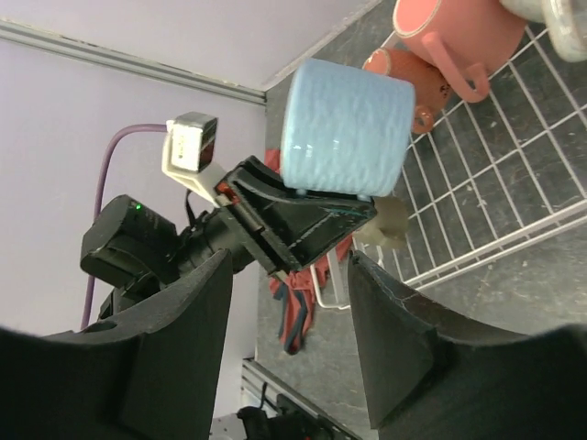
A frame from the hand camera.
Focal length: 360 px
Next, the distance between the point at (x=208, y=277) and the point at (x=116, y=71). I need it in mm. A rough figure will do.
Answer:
904 millimetres
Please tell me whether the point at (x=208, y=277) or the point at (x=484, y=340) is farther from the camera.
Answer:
the point at (x=208, y=277)
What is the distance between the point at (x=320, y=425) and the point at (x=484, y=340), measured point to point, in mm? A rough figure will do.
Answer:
660 millimetres
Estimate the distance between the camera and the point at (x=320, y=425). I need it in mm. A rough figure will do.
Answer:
626 millimetres
